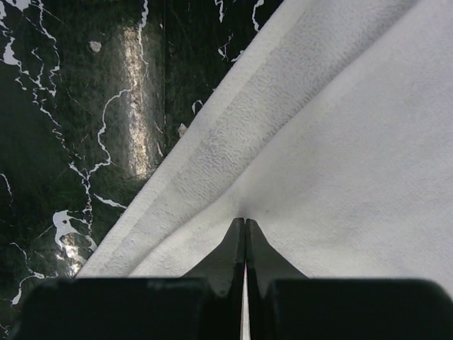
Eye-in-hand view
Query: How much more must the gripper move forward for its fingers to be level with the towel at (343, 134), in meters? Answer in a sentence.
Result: The remaining forward travel before the fingers are even with the towel at (343, 134) is 0.024 m.
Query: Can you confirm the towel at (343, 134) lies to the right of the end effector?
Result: yes
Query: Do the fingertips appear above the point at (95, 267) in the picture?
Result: Yes.
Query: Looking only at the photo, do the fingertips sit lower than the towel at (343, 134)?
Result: Yes.
